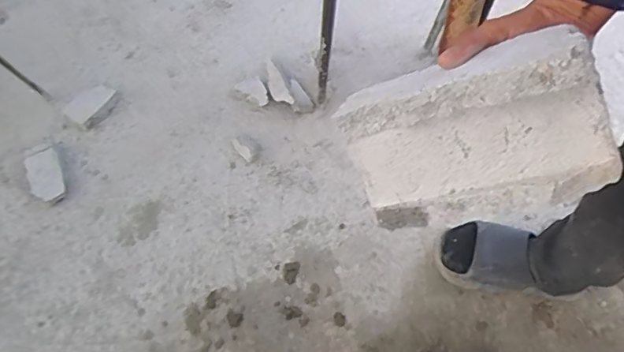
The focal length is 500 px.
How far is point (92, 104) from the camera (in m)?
0.897
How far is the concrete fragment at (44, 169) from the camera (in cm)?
83.5
